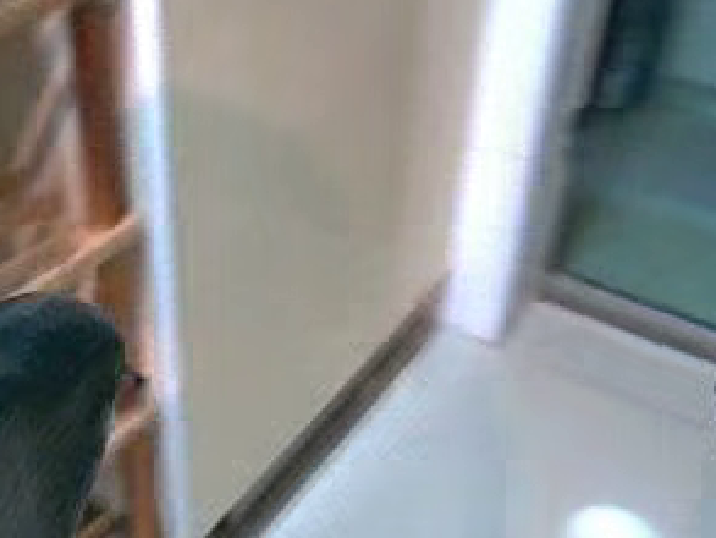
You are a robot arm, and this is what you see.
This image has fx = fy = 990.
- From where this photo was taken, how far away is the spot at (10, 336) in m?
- 0.081m.
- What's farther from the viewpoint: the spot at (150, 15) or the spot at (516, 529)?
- The spot at (516, 529).
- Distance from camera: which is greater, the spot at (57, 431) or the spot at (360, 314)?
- The spot at (360, 314).
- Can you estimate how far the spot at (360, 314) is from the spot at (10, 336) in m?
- 0.908m.
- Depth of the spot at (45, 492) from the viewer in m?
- 0.085m.
